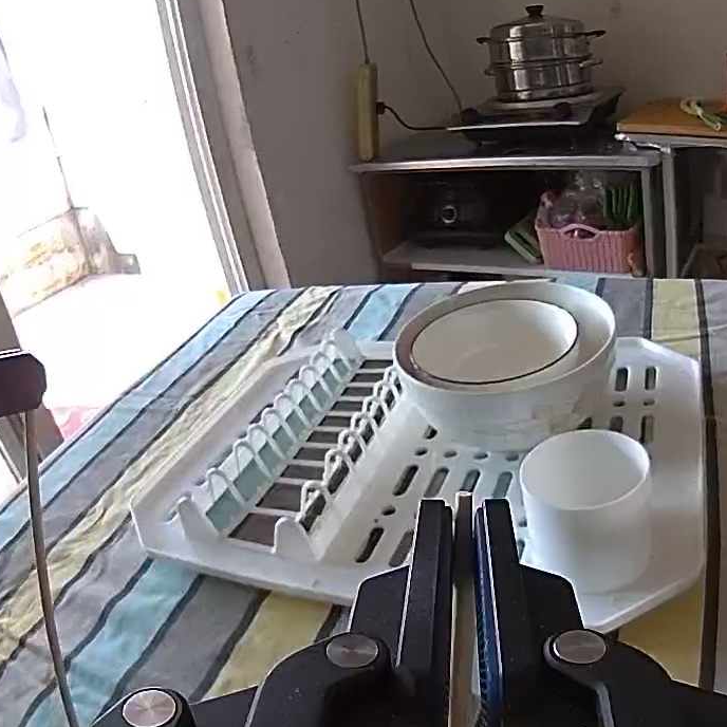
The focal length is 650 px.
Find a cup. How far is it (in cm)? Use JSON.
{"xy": [585, 485], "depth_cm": 34.0}
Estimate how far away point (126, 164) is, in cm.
264.0
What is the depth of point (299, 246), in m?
1.431
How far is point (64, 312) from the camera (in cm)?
307.8
